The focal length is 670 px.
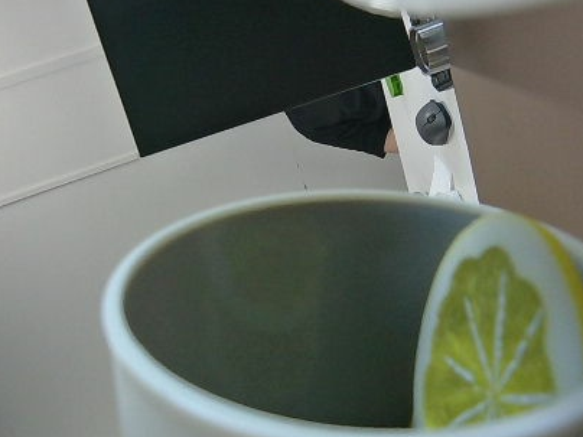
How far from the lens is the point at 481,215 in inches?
5.08

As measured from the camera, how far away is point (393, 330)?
135mm

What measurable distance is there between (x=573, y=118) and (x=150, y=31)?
0.43 m

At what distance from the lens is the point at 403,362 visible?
13.4 cm

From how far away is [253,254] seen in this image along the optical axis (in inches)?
4.81

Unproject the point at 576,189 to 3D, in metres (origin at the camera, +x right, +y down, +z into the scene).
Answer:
(0.235, -0.024, 0.549)

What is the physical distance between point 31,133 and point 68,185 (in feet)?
0.80

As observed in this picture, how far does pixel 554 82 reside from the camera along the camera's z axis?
518 mm

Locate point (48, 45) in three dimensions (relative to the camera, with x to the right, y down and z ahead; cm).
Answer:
(-90.6, -64.5, 245.1)

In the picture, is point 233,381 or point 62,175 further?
point 62,175

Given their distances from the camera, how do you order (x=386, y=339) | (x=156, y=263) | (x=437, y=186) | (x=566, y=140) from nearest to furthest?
(x=156, y=263) → (x=386, y=339) → (x=566, y=140) → (x=437, y=186)

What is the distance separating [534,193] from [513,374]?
56.5 centimetres

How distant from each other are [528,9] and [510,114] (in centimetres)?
12.9

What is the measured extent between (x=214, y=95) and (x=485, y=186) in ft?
1.06

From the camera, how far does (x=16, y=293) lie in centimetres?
271.7

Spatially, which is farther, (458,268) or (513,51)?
(513,51)

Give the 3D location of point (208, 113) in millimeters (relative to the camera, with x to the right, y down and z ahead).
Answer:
(-89, -113, 709)

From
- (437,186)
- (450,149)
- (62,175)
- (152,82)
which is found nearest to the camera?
(152,82)

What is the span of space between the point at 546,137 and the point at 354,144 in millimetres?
1217

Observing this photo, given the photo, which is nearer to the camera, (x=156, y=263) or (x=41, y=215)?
(x=156, y=263)

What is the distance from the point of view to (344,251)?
0.13 metres

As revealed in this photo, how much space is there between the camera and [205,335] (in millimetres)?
118

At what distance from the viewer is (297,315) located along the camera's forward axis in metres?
0.13
